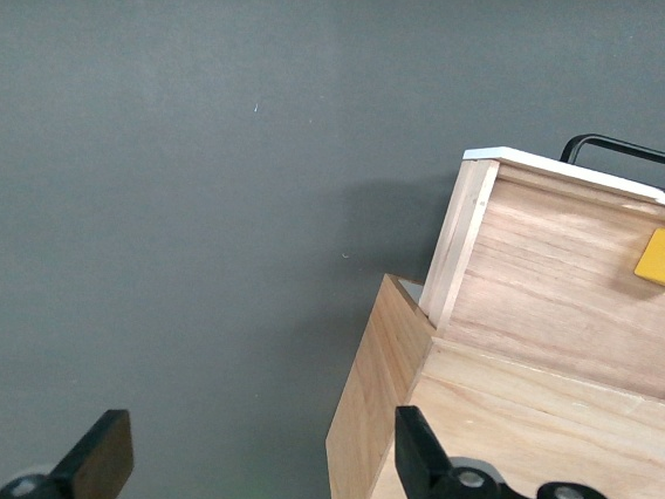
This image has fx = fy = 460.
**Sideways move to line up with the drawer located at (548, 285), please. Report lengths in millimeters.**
Right: 264 millimeters.

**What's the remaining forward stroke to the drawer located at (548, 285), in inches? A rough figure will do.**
11 inches.

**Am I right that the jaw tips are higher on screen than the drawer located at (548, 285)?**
No.

